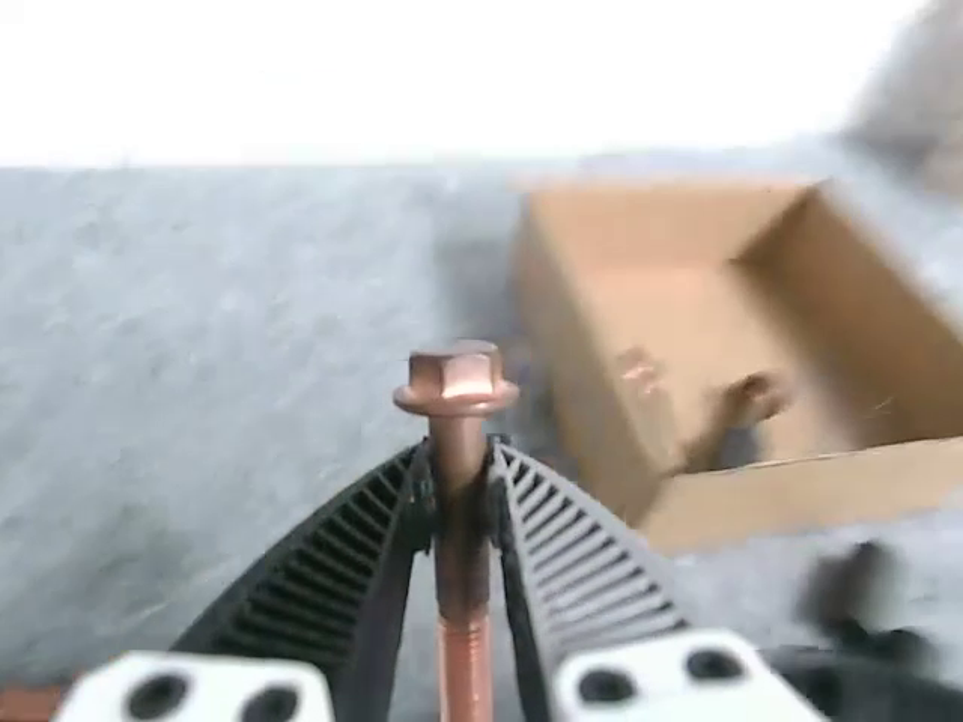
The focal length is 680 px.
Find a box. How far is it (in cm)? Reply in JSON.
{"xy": [727, 279], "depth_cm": 36.0}
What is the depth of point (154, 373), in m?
0.26
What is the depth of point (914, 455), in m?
0.21
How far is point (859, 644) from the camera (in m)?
0.22
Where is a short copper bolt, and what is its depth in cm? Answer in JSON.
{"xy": [456, 387], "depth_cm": 10.6}
